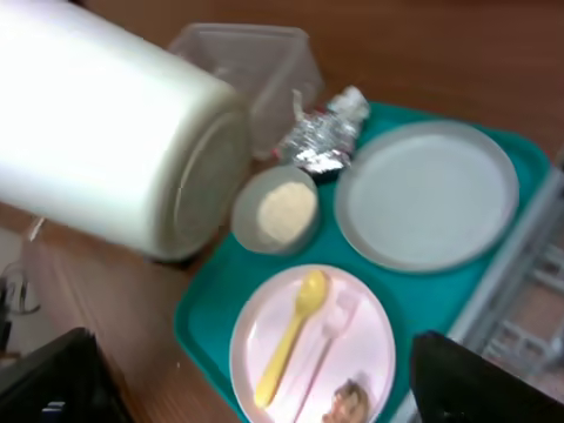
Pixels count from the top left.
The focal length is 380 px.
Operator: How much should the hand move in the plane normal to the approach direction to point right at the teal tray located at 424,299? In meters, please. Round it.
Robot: right: 0.17 meters, down: 0.17 meters
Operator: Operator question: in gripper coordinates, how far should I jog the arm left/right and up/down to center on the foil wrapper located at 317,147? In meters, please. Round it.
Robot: right: 0.08 meters, down: 0.06 meters
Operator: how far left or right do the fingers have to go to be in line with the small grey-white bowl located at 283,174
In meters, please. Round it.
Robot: right: 0.04 meters
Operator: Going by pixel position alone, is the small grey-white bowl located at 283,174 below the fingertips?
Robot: nope
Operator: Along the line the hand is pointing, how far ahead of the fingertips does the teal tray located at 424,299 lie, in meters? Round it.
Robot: 0.24 meters
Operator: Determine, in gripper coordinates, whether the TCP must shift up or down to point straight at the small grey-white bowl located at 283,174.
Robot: down
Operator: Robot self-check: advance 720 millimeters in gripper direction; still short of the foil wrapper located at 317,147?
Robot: nope
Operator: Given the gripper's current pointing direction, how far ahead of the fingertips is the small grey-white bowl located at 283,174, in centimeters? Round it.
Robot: 41 centimeters
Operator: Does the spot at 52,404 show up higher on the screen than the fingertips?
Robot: nope
